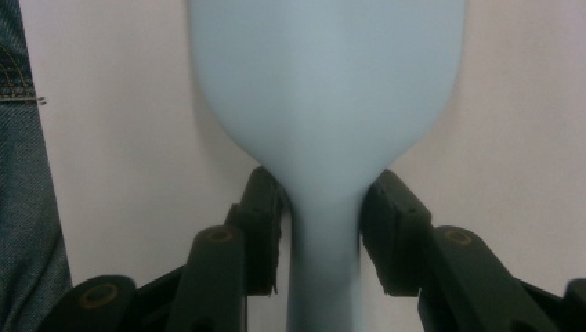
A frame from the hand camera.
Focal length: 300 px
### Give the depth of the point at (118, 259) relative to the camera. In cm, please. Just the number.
11.9

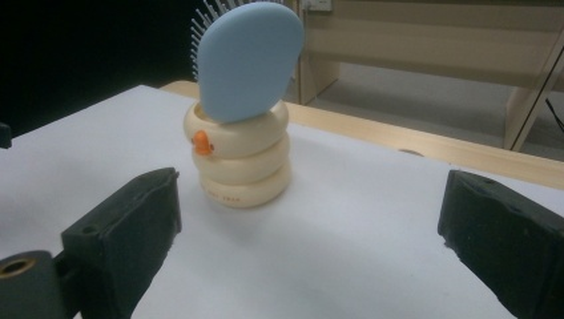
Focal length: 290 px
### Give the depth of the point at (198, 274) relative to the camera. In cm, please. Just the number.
24.6

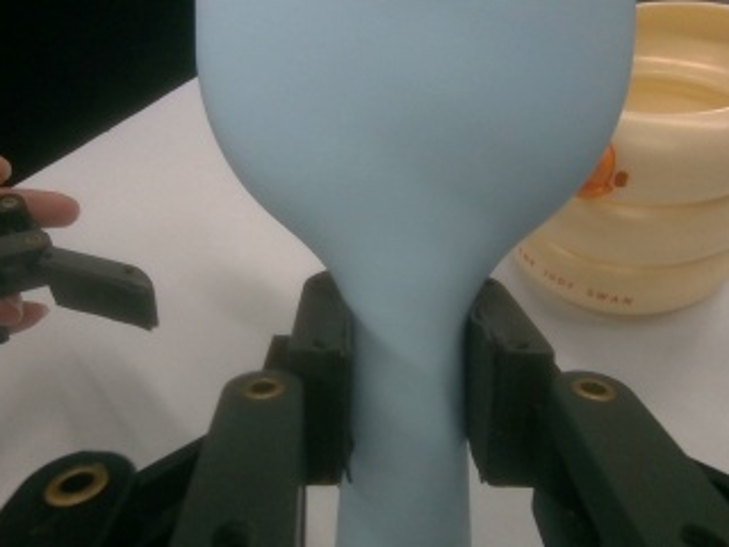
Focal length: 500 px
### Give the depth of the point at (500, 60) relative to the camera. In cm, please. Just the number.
7.1

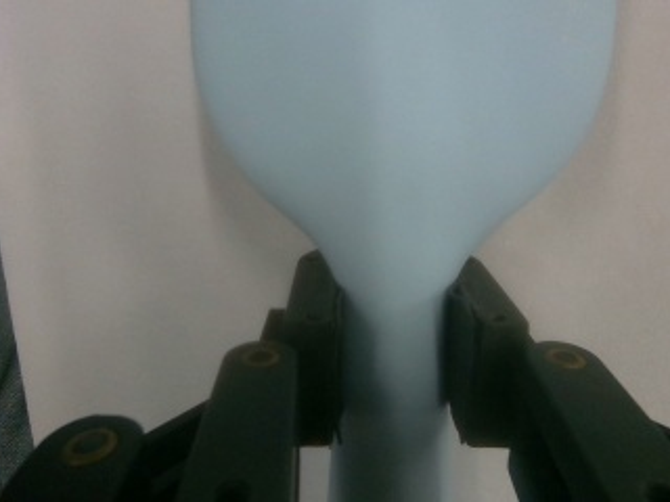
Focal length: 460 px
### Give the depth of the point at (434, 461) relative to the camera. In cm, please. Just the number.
8.6

